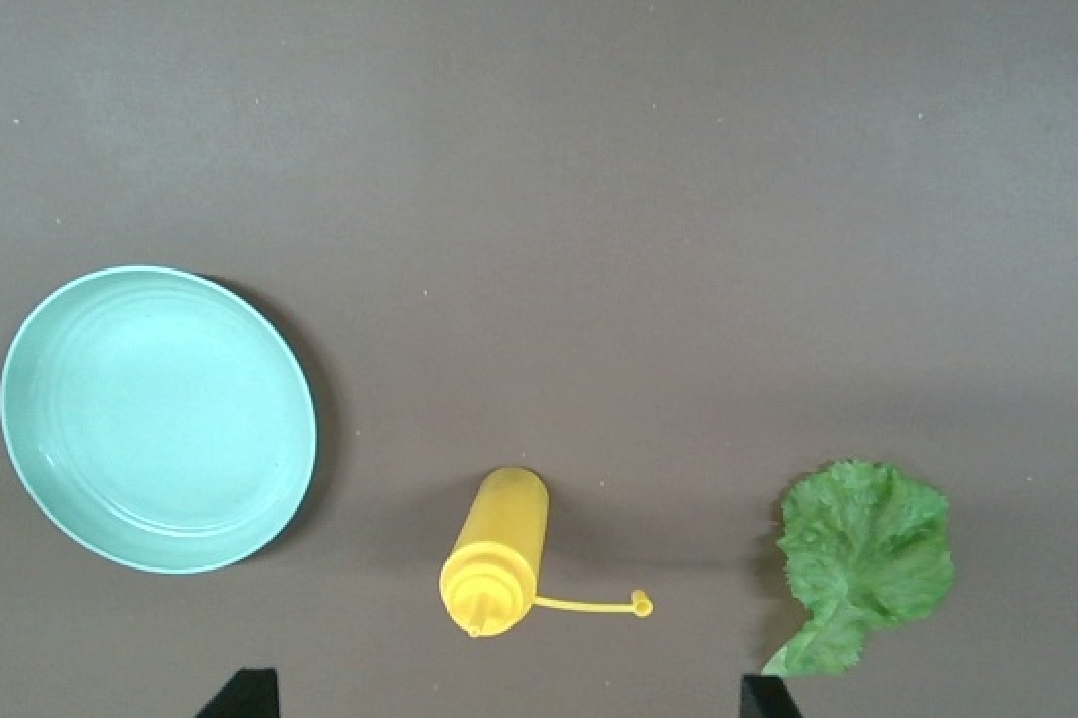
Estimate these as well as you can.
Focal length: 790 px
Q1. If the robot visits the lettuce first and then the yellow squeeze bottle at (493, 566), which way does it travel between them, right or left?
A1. left

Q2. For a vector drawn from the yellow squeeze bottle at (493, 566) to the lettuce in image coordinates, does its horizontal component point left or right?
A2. right

